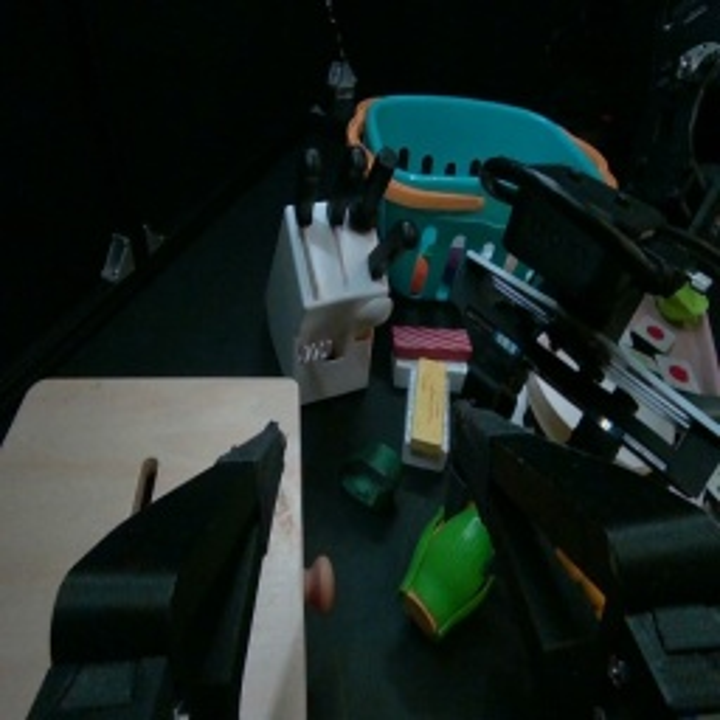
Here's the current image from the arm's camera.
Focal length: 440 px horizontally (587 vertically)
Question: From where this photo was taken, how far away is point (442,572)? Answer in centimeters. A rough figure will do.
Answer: The camera is 28 cm from point (442,572).

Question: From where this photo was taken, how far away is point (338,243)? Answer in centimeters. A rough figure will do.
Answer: The camera is 36 cm from point (338,243).

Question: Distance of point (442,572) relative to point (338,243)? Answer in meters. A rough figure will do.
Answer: 0.20 m or so.

